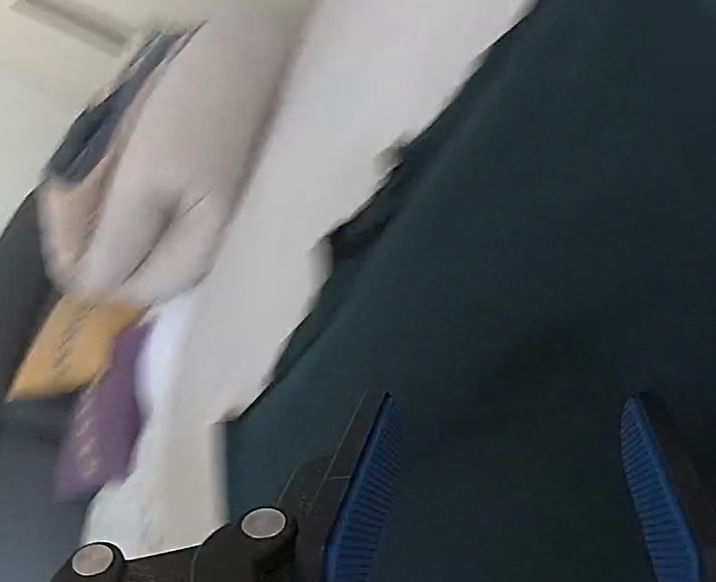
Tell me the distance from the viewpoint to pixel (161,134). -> 42.9 inches.
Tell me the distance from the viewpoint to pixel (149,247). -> 50.6 inches.
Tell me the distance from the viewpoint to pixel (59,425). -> 56.5 inches.
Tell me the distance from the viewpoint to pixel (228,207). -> 44.0 inches.
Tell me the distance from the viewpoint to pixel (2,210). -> 76.6 inches.
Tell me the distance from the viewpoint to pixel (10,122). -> 84.2 inches.
